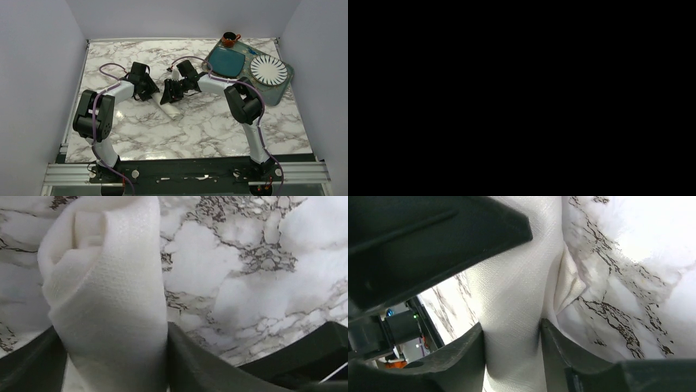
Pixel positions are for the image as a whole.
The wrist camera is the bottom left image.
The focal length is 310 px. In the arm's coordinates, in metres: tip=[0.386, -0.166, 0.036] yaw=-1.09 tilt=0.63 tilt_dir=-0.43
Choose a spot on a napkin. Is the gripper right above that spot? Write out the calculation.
Napkin: at (107, 287)
Spot straight below the gripper: (115, 329)
Error right in the picture ≈ -0.014 m
Error up in the picture ≈ 0.036 m
Picture right, in the arm's axes = (cos(yaw), sin(yaw)) = (cos(-1.09), sin(-1.09)) = (0.462, -0.887)
Picture up, in the arm's axes = (-sin(yaw), cos(yaw)) = (0.887, 0.462)
Move = error right × picture right + error up × picture up = -0.014 × (0.462, -0.887) + 0.036 × (0.887, 0.462) = (0.025, 0.029) m
Goal = tip + move = (0.386, -0.166) + (0.025, 0.029) = (0.411, -0.137) m
Distance to move = √(0.025² + 0.029²) = 0.038 m
Lined up (within 0.02 m)? 0.038 ≥ 0.02, so no
